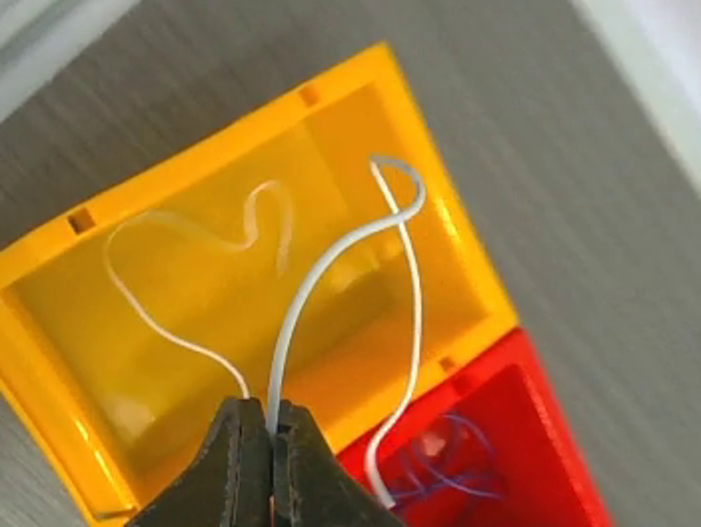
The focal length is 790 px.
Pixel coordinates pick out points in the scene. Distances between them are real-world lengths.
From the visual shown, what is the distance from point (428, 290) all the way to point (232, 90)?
0.396ft

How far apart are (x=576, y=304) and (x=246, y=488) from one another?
349 mm

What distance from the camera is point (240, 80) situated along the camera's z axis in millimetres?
345

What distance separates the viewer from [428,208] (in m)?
0.300

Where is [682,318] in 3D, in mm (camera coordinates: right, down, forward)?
(185, 31, 452)

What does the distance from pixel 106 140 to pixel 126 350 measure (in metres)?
0.087

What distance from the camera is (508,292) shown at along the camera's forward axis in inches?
15.89

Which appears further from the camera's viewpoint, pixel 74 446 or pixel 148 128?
pixel 148 128

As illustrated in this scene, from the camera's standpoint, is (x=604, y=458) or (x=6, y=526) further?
(x=604, y=458)

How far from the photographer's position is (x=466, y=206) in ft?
1.288

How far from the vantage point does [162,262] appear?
1.080 feet

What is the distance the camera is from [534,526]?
14.57 inches

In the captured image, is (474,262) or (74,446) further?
(474,262)

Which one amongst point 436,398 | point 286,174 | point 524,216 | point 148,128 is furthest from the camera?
point 524,216

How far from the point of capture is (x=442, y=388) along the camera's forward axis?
0.982ft

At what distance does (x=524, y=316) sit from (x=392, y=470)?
0.346ft

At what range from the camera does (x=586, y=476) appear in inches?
12.86

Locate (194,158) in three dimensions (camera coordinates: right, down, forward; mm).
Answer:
(-52, -34, 258)

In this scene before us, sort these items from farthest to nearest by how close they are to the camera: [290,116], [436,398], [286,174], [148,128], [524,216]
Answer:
[524,216], [286,174], [148,128], [436,398], [290,116]

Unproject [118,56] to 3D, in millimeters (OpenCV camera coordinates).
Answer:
(-96, -85, 323)

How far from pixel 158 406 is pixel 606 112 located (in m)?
0.274

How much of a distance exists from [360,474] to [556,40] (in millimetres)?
249

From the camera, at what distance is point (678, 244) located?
1.474ft
